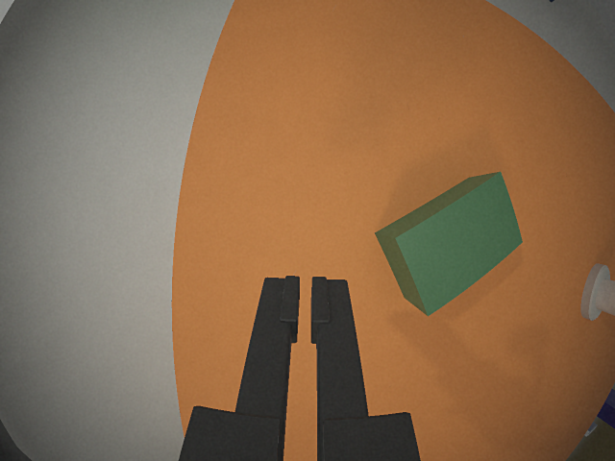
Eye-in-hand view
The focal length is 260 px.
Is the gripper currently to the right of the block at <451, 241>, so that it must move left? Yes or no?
no
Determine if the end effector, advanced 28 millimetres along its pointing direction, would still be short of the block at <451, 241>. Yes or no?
yes
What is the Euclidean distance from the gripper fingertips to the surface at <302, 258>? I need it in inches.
3 inches
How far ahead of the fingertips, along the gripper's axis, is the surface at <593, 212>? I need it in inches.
4 inches
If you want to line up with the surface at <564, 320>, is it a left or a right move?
right
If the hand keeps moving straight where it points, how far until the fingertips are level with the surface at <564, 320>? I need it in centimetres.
5 centimetres
